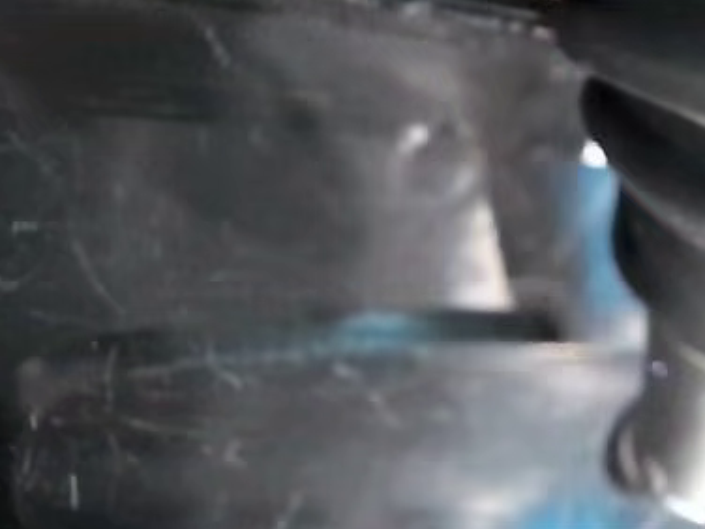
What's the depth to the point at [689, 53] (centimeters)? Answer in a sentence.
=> The estimated depth of the point at [689, 53] from the camera is 5.3 centimeters.
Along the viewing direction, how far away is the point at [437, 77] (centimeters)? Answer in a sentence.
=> The point at [437, 77] appears at a camera distance of 11.3 centimeters.
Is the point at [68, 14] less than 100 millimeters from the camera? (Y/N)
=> N
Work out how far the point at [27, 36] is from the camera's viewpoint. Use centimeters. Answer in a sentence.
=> The point at [27, 36] sits 13.5 centimeters from the camera.
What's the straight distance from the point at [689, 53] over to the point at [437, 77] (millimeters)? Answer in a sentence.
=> Measured point to point, the point at [689, 53] and the point at [437, 77] are 64 millimeters apart.
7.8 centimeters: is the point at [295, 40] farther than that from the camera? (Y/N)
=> Y
